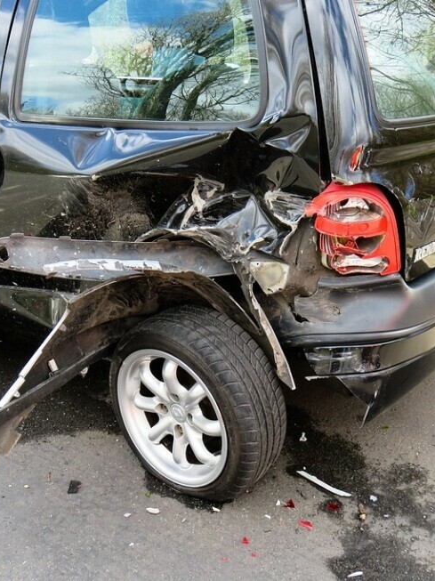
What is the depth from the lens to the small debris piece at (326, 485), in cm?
250.6
